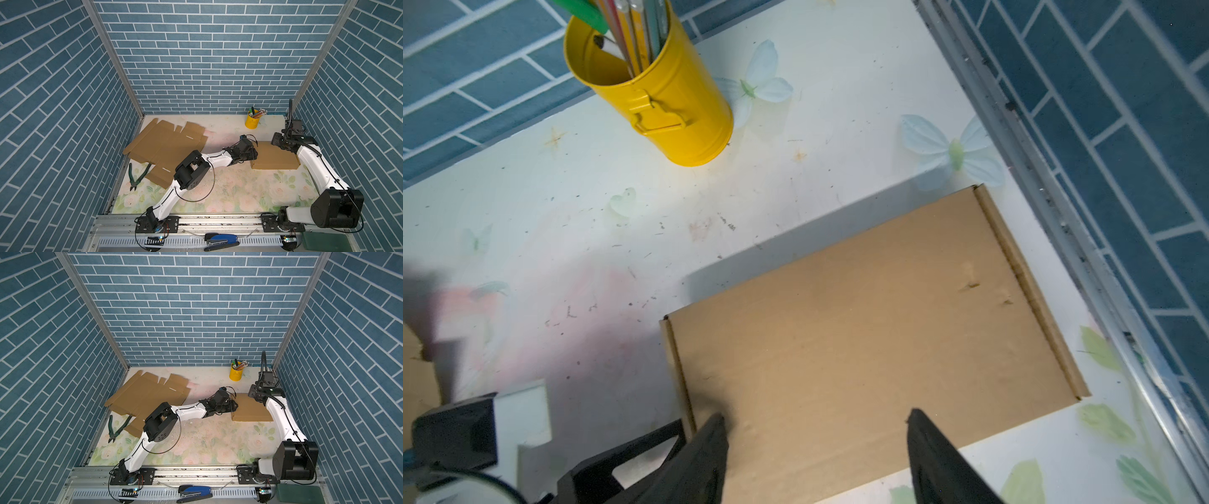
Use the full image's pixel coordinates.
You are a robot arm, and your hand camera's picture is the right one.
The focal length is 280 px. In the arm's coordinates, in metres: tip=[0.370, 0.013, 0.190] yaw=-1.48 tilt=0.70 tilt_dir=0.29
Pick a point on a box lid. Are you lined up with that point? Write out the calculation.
Box lid: at (860, 327)
Spot straight below the gripper: (837, 372)
Error right in the picture ~ 0.019 m
Error up in the picture ~ 0.030 m
Picture right, in the arm's axes = (cos(yaw), sin(yaw)) = (cos(-1.48), sin(-1.48)) = (0.091, -0.996)
Picture up, in the arm's axes = (-sin(yaw), cos(yaw)) = (0.996, 0.091)
Move = error right * picture right + error up * picture up = 0.019 * (0.091, -0.996) + 0.030 * (0.996, 0.091) = (0.032, -0.016) m
Goal = tip + move = (0.370, 0.013) + (0.032, -0.016) = (0.402, -0.003) m
Length of the move = sqrt(0.032**2 + (-0.016)**2) = 0.036 m
Lined up (within 0.02 m)? 0.036 >= 0.02, so no
